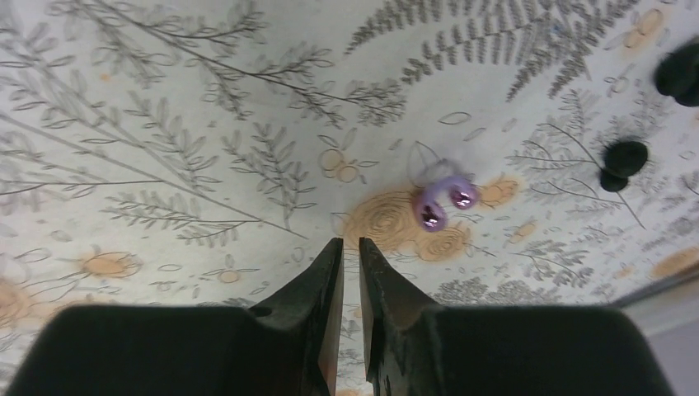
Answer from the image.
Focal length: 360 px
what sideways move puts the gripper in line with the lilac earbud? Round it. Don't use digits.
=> Right by four centimetres.
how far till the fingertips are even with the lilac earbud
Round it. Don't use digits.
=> Two centimetres.
